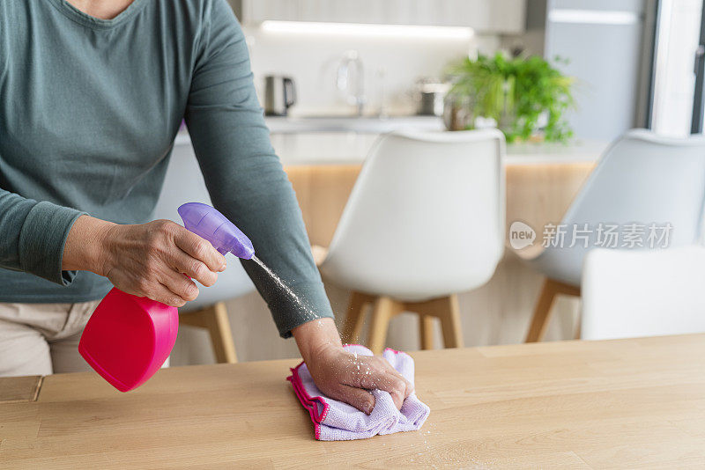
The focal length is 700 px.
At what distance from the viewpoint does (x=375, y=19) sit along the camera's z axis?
13.6 ft

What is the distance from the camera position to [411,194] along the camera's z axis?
1646 millimetres

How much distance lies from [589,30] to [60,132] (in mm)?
3827

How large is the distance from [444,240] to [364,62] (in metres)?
3.03

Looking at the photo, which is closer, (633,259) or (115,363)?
(115,363)

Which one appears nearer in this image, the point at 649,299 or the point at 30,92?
the point at 30,92

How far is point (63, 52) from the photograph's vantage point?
2.92 ft

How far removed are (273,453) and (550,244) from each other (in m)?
1.43

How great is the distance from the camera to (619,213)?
1.83 m

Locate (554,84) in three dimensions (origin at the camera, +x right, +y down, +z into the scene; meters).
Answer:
(0.65, -0.48, 2.22)

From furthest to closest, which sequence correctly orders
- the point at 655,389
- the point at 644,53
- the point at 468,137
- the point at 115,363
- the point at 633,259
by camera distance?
the point at 644,53
the point at 468,137
the point at 633,259
the point at 655,389
the point at 115,363

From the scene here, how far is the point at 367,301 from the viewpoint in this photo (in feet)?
5.86

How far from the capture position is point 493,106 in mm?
2281

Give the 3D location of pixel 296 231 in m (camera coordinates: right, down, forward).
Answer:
(-0.07, -0.01, 0.89)

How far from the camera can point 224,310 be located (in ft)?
5.56

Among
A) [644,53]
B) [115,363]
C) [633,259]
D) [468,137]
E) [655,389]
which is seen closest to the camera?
[115,363]

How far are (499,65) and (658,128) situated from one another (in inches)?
100.0

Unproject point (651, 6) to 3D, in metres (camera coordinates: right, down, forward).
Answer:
(1.79, -1.37, 4.17)

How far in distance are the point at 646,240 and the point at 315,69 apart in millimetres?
2972

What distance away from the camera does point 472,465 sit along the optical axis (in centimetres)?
65

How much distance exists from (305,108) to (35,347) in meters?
3.57

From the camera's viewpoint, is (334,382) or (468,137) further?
(468,137)

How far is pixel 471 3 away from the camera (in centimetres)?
429
